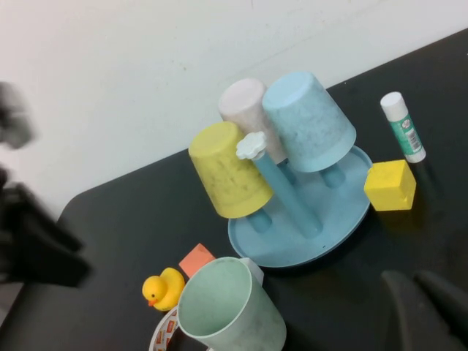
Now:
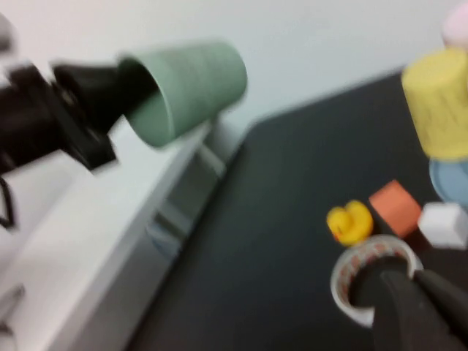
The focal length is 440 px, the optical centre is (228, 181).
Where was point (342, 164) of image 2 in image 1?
[158, 233]
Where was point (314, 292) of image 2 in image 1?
out of view
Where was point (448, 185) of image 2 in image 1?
[244, 240]
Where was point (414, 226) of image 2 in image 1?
hidden
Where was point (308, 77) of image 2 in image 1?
[124, 155]
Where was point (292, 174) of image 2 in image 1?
[112, 249]
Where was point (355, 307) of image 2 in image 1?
out of view
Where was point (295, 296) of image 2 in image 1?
out of view
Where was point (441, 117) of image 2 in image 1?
[222, 179]
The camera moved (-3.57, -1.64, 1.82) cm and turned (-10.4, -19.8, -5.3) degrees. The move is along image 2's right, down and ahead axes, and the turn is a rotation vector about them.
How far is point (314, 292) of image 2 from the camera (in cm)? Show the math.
In image 1: out of view, so can't triangulate
Estimated depth ≈ 47.2 cm
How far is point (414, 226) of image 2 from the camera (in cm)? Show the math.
In image 1: hidden, so can't triangulate
Estimated depth ≈ 42.7 cm
